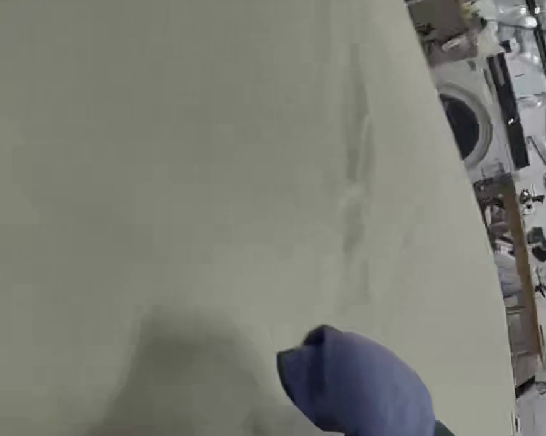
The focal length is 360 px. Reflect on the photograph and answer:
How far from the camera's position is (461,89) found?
1.343m

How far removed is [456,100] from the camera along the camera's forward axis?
1390mm

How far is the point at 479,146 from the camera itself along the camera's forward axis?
4.721 ft

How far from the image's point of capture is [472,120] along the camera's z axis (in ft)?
4.609

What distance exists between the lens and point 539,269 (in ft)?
12.155

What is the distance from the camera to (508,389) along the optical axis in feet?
2.674

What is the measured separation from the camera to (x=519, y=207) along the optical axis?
1.488 m

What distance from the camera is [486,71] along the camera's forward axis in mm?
1251

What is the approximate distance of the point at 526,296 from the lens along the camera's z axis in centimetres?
172.5
